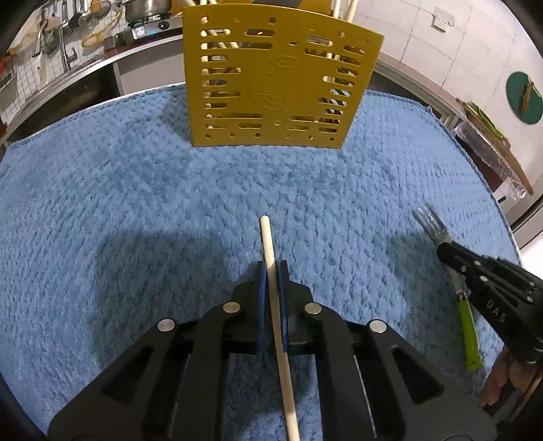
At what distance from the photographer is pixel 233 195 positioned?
0.156m

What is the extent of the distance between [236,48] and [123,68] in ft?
2.890

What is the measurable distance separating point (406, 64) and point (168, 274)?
65.02 inches

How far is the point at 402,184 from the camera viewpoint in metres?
0.194

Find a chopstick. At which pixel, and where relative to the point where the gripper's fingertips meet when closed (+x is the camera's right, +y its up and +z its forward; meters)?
(267, 244), offset (-0.002, 0.017, 0.003)

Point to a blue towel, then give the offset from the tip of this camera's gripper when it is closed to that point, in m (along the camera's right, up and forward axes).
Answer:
(169, 176), offset (-0.084, 0.068, 0.027)

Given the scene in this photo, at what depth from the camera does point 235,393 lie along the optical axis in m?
0.084

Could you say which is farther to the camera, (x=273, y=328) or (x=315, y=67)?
(x=315, y=67)

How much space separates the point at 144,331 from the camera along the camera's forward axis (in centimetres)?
9.4

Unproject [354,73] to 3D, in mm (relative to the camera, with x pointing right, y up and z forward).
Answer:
(70, 121, 136)

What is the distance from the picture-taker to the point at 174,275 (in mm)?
117

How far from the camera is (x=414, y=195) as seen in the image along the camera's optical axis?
0.620ft

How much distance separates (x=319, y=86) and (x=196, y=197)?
13.3 cm

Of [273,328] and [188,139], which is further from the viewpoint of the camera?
[188,139]

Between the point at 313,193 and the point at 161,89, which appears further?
the point at 161,89

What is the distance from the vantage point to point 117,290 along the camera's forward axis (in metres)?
0.104

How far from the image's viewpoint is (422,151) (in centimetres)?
24.9

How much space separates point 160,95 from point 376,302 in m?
0.347

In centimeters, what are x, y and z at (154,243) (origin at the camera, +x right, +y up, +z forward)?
(-7.9, -1.8, 12.6)
